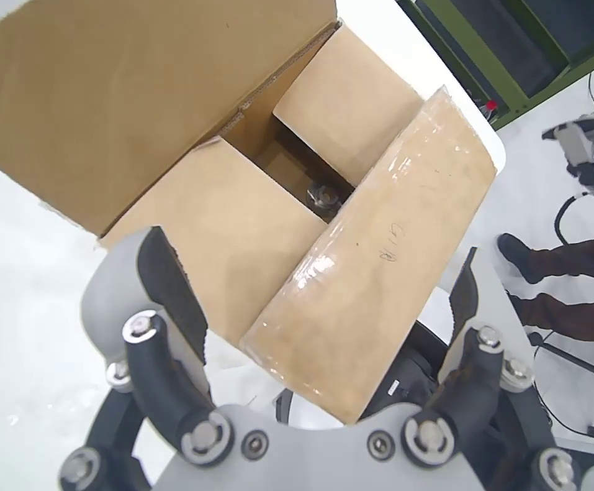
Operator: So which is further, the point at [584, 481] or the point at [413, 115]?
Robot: the point at [584, 481]
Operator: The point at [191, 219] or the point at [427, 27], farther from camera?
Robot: the point at [427, 27]
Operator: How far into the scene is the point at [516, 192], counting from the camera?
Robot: ~1307 millimeters
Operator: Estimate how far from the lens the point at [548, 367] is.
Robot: ~1190 millimeters
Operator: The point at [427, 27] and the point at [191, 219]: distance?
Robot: ~1447 millimeters
